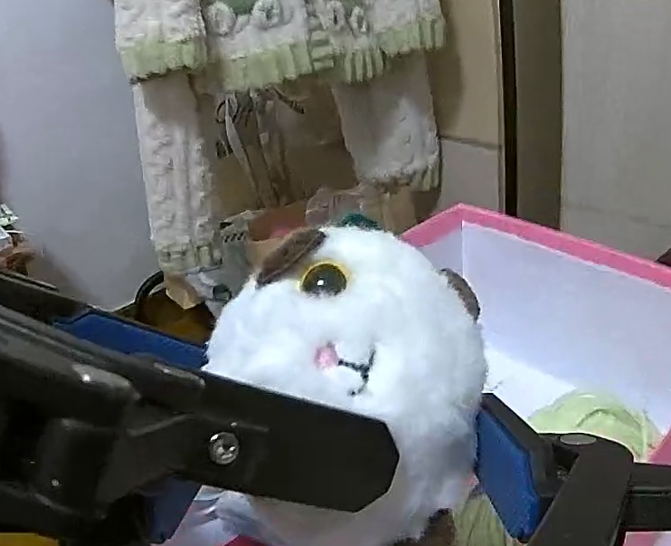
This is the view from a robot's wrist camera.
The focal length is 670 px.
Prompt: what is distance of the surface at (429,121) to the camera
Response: 128.6 centimeters.

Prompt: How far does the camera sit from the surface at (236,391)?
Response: 10.0 centimeters.

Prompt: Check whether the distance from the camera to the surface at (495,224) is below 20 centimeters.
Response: No.

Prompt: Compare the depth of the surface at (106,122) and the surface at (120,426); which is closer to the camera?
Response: The surface at (120,426).

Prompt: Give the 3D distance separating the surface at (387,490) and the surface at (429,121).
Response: 122.6 centimeters.

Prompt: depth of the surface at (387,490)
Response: 11.9 centimeters.

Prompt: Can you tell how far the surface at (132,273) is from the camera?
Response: 169.1 centimeters.

